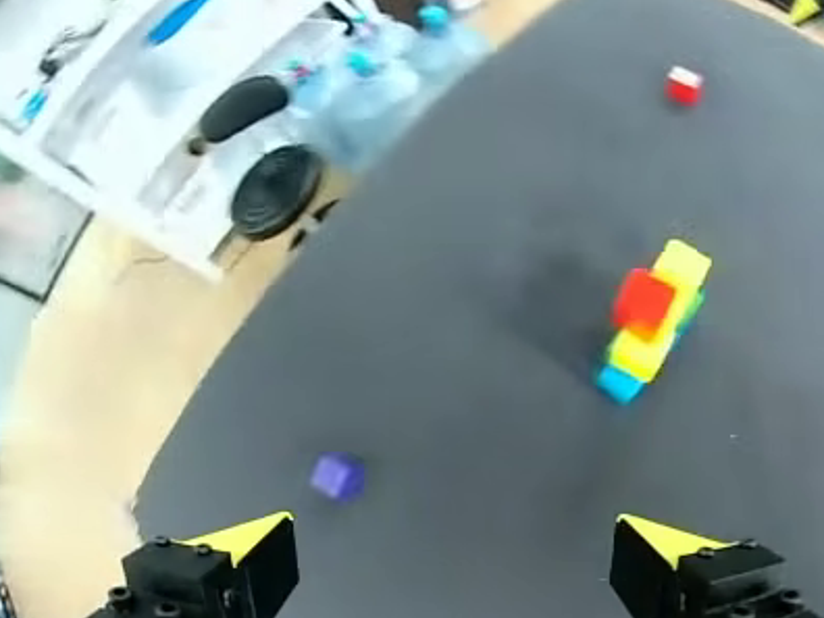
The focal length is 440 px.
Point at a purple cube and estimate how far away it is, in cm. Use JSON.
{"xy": [336, 475], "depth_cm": 35.2}
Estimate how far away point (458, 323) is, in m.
0.390
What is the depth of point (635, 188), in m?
0.377
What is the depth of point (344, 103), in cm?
108.2
